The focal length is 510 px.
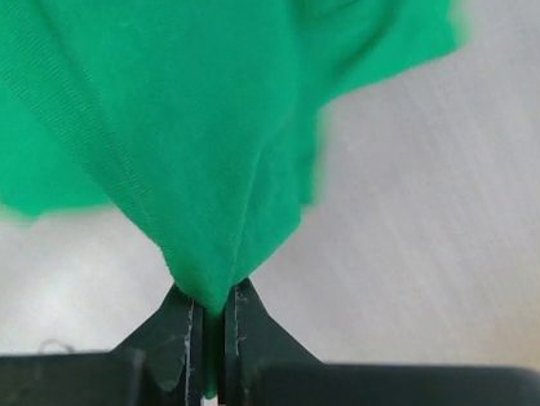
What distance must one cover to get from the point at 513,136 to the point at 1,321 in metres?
0.28

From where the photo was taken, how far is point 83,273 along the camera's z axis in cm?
22.5

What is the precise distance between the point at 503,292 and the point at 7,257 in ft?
0.93

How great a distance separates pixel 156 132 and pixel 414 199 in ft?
0.66

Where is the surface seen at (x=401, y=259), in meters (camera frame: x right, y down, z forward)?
(0.073, 0.032, 0.289)

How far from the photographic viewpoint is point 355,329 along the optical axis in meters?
0.29

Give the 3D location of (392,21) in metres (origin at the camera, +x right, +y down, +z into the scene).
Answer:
(0.058, -0.086, 0.249)

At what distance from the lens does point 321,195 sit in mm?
261

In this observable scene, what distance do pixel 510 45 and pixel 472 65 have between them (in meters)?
0.03

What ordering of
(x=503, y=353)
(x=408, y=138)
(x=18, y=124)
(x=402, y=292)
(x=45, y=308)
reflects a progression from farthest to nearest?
(x=503, y=353) > (x=402, y=292) > (x=408, y=138) > (x=45, y=308) > (x=18, y=124)

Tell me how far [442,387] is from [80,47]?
9.9cm

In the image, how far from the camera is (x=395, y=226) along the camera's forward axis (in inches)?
11.12

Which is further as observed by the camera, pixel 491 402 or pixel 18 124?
pixel 18 124

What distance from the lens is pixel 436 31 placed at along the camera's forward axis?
26.3 cm

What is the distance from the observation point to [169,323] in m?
0.10

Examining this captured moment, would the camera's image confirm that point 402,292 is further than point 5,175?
Yes

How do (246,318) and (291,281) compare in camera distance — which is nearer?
(246,318)

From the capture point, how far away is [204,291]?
111 millimetres

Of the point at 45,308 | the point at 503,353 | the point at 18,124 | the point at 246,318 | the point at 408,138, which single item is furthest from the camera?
the point at 503,353

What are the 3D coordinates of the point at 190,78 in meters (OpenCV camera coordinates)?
(-0.019, -0.030, 0.122)

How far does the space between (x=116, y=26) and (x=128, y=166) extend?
1.22 inches

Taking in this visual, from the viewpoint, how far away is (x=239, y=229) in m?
0.12

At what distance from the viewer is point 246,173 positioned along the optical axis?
0.420 feet
